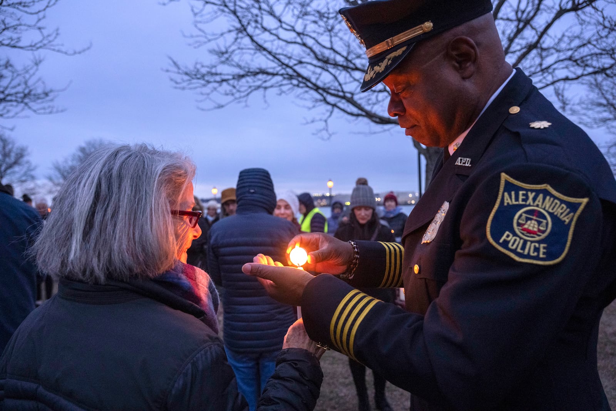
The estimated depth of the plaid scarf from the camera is 111.2 cm.
